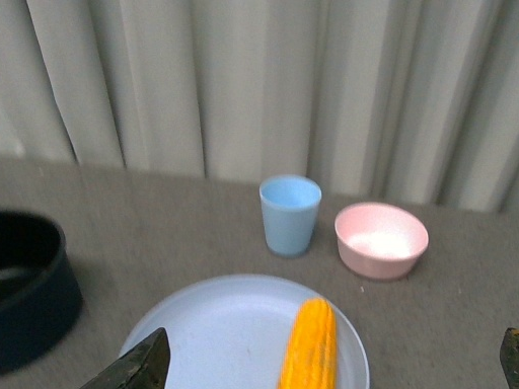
### How far must you still advance to be level with the corn?
1: 23 inches
2: 12 inches
3: 6 inches
3

